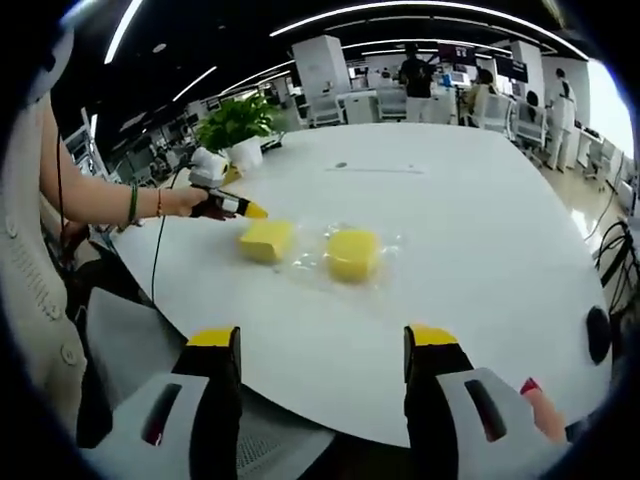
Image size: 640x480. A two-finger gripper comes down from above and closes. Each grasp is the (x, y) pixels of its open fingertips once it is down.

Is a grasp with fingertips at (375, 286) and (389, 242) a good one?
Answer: No

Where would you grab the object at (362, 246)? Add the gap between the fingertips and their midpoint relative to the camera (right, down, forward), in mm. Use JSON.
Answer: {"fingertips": [[325, 263], [382, 252]], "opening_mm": 90, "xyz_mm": [51, 34, 324]}

